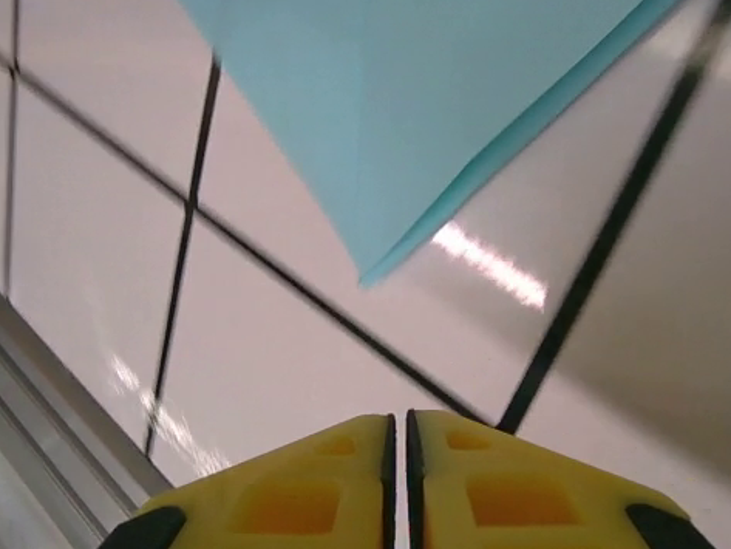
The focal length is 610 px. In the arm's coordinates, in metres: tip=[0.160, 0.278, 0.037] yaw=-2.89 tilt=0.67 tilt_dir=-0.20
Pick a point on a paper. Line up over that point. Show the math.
Paper: at (408, 2)
Spot straight below the gripper: (498, 367)
Offset right in the image ≈ -0.018 m
Offset up in the image ≈ 0.070 m
Image right, in the arm's axes = (cos(yaw), sin(yaw)) = (cos(-2.89), sin(-2.89)) = (-0.969, -0.249)
Image up, in the arm's axes = (-sin(yaw), cos(yaw)) = (0.249, -0.969)
Move = offset right · image right + offset up · image up = -0.018 · (-0.969, -0.249) + 0.070 · (0.249, -0.969) = (0.035, -0.063) m
Goal = tip + move = (0.160, 0.278) + (0.035, -0.063) = (0.195, 0.215) m
Length of the move = √(0.035² + (-0.063)²) = 0.072 m
Lined up to begin with (within 0.02 m)? 0.072 ≥ 0.02, so no
